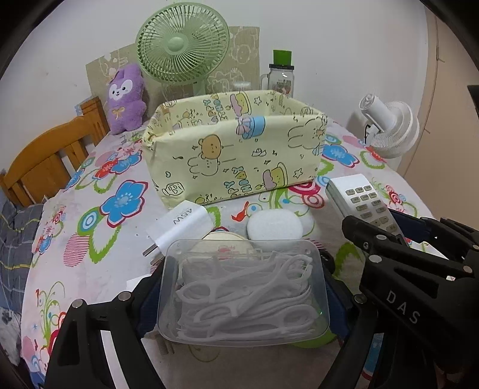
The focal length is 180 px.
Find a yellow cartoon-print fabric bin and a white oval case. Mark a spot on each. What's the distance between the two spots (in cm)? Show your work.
Yellow cartoon-print fabric bin: pixel (236, 149), depth: about 17.0 cm
White oval case: pixel (274, 227), depth: about 17.2 cm
Offset across the image: about 8.3 cm
Depth offset = 17.2 - 17.0 = 0.2 cm
Distance = sqrt(offset across the image^2 + depth offset^2) = sqrt(8.3^2 + 0.2^2) = 8.3 cm
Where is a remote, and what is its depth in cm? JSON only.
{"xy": [362, 204], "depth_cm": 12.9}
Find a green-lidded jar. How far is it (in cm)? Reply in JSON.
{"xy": [281, 74], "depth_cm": 39.9}
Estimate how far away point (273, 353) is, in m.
0.109
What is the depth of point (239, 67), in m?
0.477
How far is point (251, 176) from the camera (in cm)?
20.2
